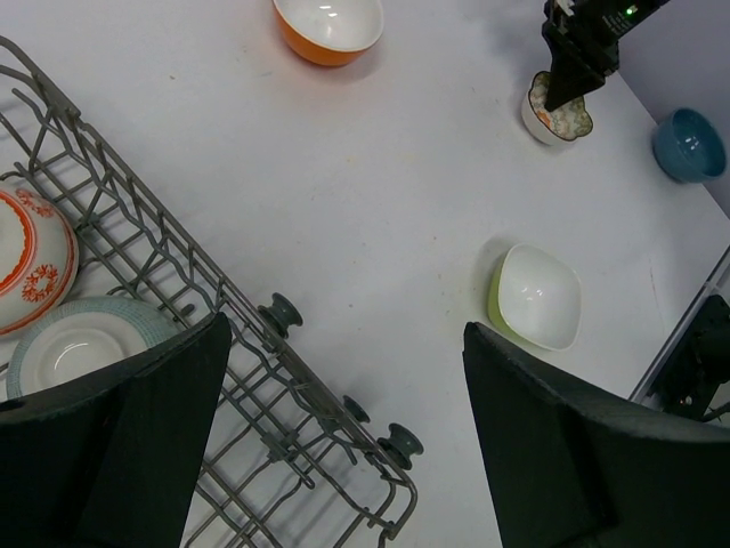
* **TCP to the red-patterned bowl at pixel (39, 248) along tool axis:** 0.113 m
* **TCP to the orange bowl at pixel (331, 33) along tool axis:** 0.435 m
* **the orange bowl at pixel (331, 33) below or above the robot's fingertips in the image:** Above
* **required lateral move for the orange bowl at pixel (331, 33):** Left
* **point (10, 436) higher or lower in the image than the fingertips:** Lower
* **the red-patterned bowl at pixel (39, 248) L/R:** Left
